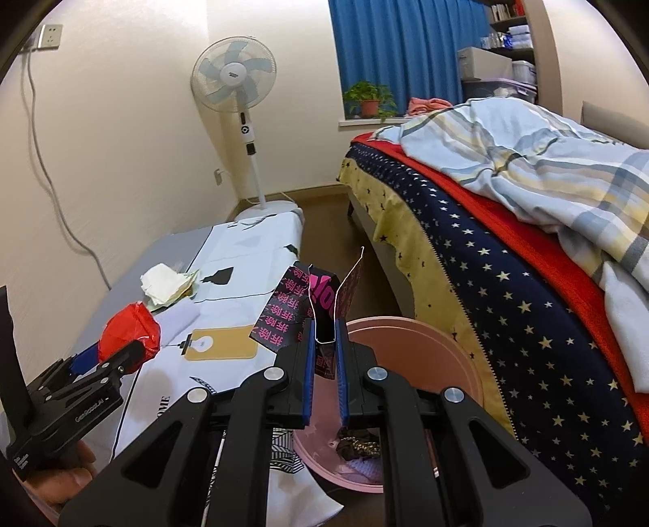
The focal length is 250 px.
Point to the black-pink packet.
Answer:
[308, 308]

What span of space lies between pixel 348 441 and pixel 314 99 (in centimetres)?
165.3

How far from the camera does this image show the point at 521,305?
0.17 meters

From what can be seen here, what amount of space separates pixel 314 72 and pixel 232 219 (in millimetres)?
1075

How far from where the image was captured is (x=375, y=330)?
36.8 centimetres

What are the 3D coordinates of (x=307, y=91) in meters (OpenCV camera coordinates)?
(-0.104, -1.082, 1.265)

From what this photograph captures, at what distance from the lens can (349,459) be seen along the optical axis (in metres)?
0.38

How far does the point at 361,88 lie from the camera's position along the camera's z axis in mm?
1451

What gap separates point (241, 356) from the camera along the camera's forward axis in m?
0.29

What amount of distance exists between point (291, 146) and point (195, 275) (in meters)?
1.27

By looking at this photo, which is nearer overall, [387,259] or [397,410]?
[397,410]

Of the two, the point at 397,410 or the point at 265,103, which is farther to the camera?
the point at 265,103

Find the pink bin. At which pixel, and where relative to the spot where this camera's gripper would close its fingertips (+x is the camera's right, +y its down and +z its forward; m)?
[426,357], offset (0.157, 0.104, 0.216)

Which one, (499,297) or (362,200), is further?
(362,200)

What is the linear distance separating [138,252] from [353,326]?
0.66 meters

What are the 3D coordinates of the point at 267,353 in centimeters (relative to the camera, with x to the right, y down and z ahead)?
(-7.1, 10.9, 29.5)

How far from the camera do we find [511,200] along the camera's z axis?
0.23 meters

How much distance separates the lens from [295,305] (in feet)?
0.47

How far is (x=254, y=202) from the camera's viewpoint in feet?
5.30
